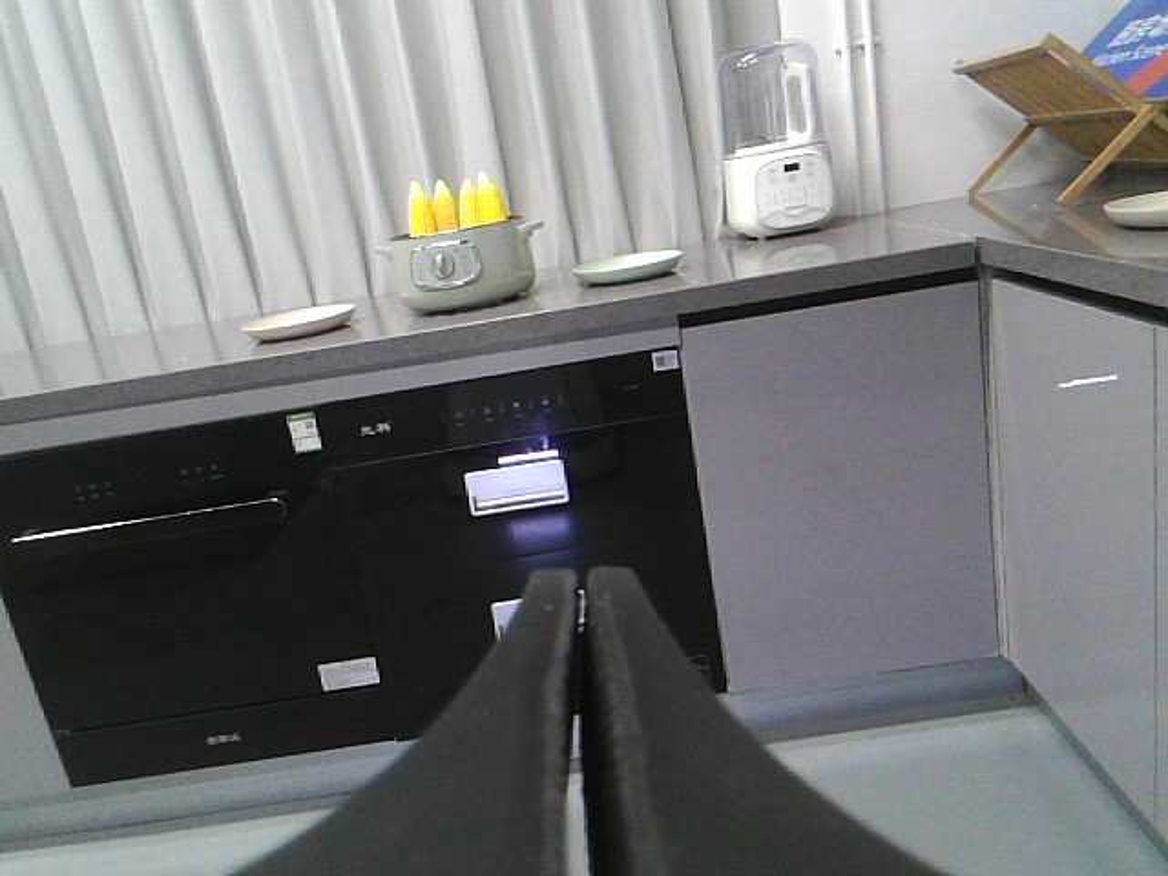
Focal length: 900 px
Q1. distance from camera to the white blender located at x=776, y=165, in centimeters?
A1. 174.9 cm

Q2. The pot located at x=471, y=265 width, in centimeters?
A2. 12.5 cm

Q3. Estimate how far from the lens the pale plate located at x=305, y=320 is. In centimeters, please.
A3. 155.5 cm

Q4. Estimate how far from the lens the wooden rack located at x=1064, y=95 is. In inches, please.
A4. 63.1 in

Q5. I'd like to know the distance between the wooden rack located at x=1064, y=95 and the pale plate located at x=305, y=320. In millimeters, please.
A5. 1384 mm

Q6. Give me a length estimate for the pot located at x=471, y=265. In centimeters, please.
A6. 24.1 cm

